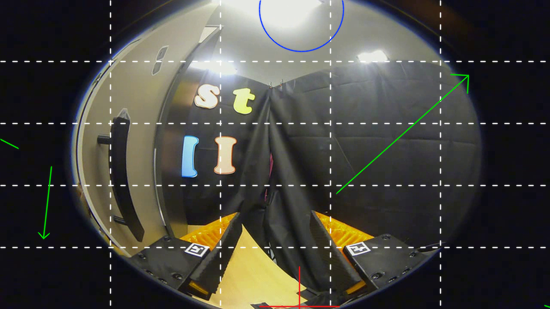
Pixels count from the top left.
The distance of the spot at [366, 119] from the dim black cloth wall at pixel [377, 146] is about 15 cm.
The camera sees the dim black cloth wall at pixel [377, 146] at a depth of 48 cm.
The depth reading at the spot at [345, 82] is 60 cm.
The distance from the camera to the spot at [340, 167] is 61 cm.
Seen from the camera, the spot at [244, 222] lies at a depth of 99 cm.
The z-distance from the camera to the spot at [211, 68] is 76 cm.
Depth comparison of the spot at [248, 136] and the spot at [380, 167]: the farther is the spot at [248, 136].
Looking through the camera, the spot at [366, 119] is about 52 cm away.
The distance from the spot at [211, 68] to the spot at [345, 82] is 95 cm.
